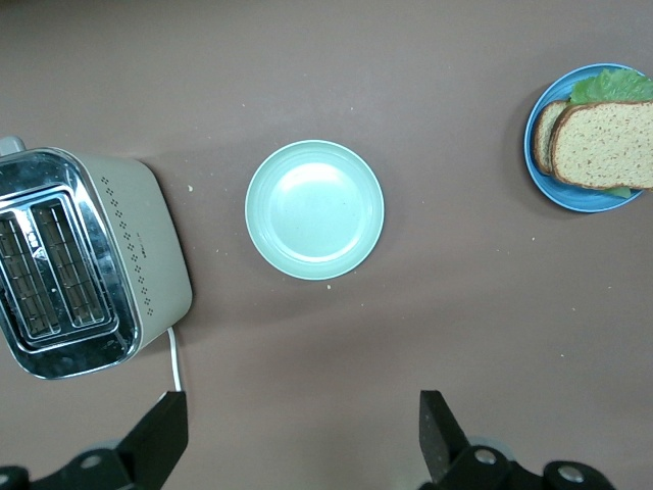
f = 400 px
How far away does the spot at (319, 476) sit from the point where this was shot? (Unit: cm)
Around 65.2 centimeters.
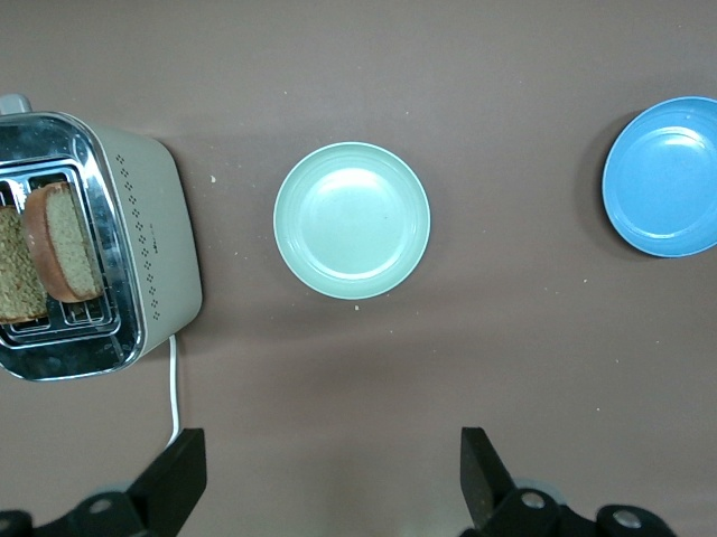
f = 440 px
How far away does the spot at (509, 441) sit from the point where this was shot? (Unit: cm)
Around 62.9 centimeters.
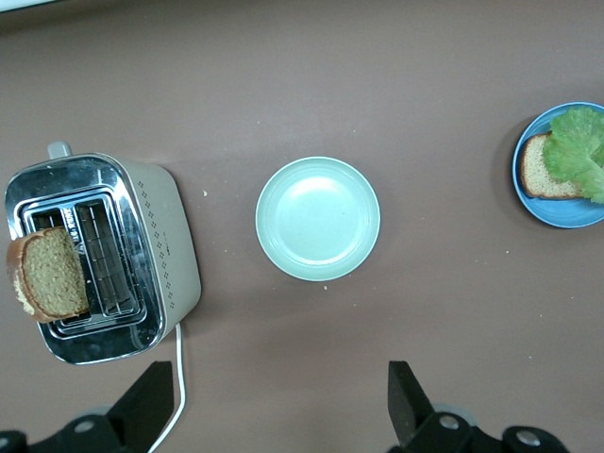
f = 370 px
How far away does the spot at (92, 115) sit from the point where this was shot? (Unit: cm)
Around 58.9 centimeters.
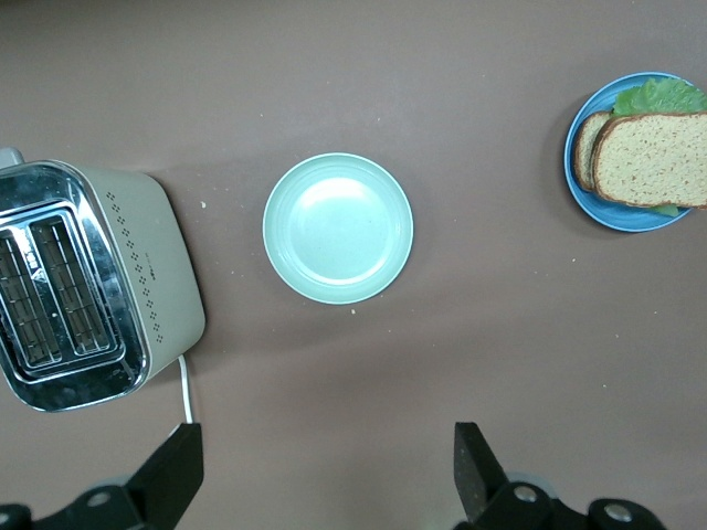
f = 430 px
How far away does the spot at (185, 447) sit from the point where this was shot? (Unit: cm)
Around 13.5 centimeters.
